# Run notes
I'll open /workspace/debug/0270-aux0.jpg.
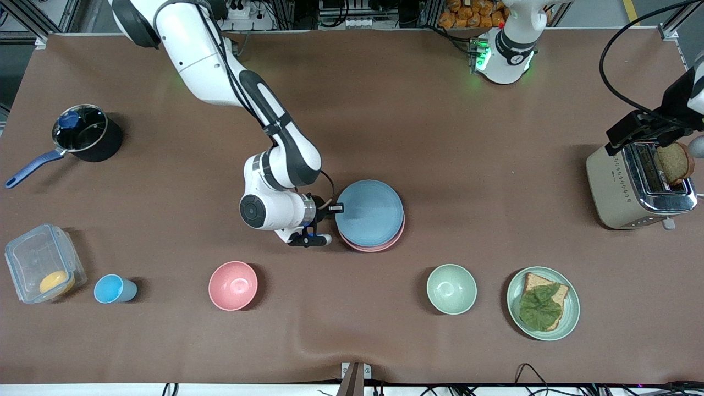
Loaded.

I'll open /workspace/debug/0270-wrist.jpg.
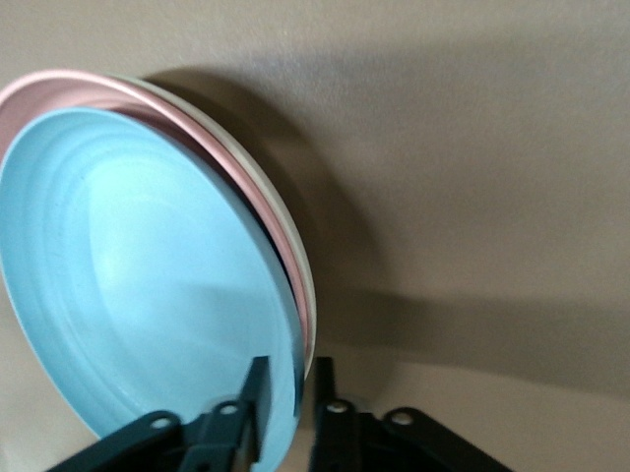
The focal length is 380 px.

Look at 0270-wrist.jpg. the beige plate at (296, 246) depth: 0.149m
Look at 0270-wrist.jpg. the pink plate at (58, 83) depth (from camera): 0.162m
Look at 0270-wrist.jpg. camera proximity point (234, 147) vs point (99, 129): point (234, 147)
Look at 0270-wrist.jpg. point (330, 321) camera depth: 0.198m
